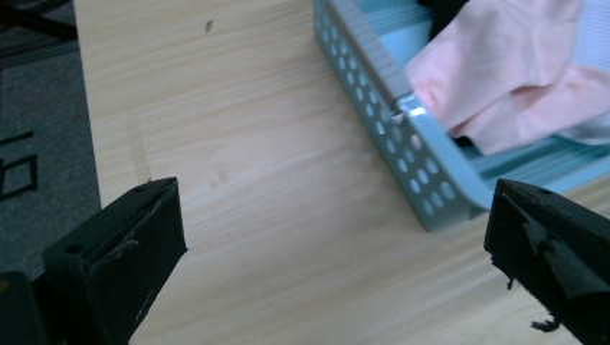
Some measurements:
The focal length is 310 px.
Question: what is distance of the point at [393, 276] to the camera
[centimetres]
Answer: 19.2

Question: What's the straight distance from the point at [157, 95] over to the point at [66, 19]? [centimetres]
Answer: 124.8

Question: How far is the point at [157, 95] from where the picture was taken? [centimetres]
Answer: 24.8

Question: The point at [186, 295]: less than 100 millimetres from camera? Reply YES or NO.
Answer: NO.

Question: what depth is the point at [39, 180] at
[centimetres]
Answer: 89.2

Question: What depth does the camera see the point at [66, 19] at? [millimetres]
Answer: 1122

